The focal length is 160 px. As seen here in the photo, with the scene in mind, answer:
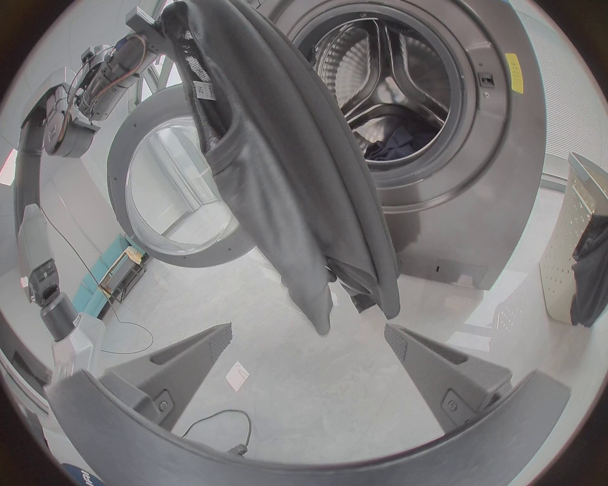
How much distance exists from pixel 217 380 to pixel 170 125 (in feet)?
2.366

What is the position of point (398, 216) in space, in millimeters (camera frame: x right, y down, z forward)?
(198, -55, 318)

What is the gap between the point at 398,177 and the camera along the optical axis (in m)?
0.265

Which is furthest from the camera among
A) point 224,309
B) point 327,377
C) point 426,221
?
point 224,309

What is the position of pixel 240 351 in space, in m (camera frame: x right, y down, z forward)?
(-0.218, 0.367, 0.469)

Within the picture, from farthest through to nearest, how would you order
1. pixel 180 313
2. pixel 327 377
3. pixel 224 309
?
pixel 180 313, pixel 224 309, pixel 327 377

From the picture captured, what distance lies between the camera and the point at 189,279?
959mm

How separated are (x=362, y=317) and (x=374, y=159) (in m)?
0.417

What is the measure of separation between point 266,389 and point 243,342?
0.182m

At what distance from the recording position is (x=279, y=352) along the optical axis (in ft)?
1.386

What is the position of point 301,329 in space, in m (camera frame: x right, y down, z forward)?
(-0.009, 0.259, 0.455)

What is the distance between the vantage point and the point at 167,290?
1007mm

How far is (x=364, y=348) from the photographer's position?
1.149ft

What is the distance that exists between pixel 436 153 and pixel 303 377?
552 mm

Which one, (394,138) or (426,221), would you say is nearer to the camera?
(426,221)

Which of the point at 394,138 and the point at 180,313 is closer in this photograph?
the point at 394,138

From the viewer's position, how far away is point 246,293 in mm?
663

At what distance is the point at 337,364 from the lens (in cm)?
34.5

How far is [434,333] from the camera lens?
296 millimetres

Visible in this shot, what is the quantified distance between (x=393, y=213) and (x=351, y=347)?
33.7cm

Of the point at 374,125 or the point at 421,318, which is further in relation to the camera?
the point at 374,125

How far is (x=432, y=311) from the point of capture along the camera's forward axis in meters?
0.335

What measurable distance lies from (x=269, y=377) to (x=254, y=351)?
0.334ft
